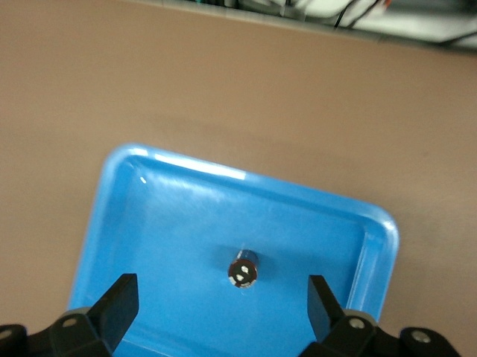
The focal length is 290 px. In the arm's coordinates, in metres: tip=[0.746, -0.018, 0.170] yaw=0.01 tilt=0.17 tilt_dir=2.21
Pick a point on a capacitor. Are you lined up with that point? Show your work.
Capacitor: pixel (243, 268)
Where the gripper would land: (247, 243)
Error right in the picture ≈ 0.000 m
Error up in the picture ≈ -0.017 m
Picture right, in the arm's axes = (cos(yaw), sin(yaw)) = (cos(0.01), sin(0.01)) = (1.000, 0.010)
Picture up, in the arm's axes = (-sin(yaw), cos(yaw)) = (-0.010, 1.000)
Move = error right * picture right + error up * picture up = 0.000 * (1.000, 0.010) + (-0.017) * (-0.010, 1.000) = (0.000, -0.017) m
Target = tip + move = (0.746, -0.018) + (0.000, -0.017) = (0.746, -0.035) m
Distance to move = sqrt(0.000^2 + (-0.017)^2) = 0.017 m
Lined up (within 0.02 m)? 0.017 < 0.02, so yes
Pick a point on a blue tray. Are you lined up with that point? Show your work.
Blue tray: pixel (112, 216)
Where the gripper would land: (247, 243)
Error right in the picture ≈ -0.159 m
Error up in the picture ≈ 0.035 m
Picture right, in the arm's axes = (cos(yaw), sin(yaw)) = (cos(0.01), sin(0.01)) = (1.000, 0.010)
Picture up, in the arm's axes = (-sin(yaw), cos(yaw)) = (-0.010, 1.000)
Move = error right * picture right + error up * picture up = -0.159 * (1.000, 0.010) + 0.035 * (-0.010, 1.000) = (-0.159, 0.033) m
Target = tip + move = (0.746, -0.018) + (-0.159, 0.033) = (0.587, 0.015) m
Distance to move = sqrt((-0.159)^2 + 0.033^2) = 0.162 m
Lined up (within 0.02 m)? 0.162 >= 0.02, so no
